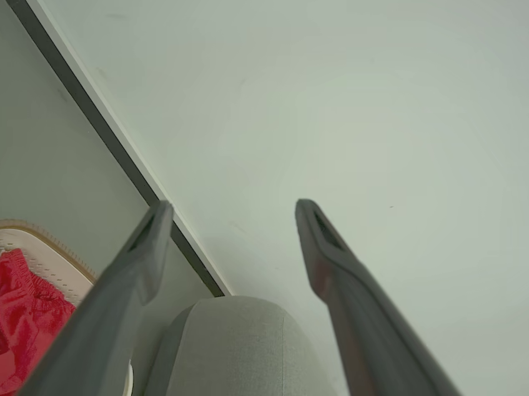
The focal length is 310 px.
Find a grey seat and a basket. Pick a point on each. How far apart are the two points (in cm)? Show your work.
Grey seat: at (236, 348), depth ≈ 59.9 cm
Basket: at (0, 236), depth ≈ 36.3 cm
Gap across the image ≈ 39.1 cm
Depth gap = 59.9 - 36.3 = 23.6 cm
Straight-line distance = sqrt(gap across the image^2 + depth gap^2) = sqrt(39.1^2 + 23.6^2) = 45.7 cm
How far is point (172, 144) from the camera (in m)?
0.733
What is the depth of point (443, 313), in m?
0.943
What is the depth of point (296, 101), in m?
0.631
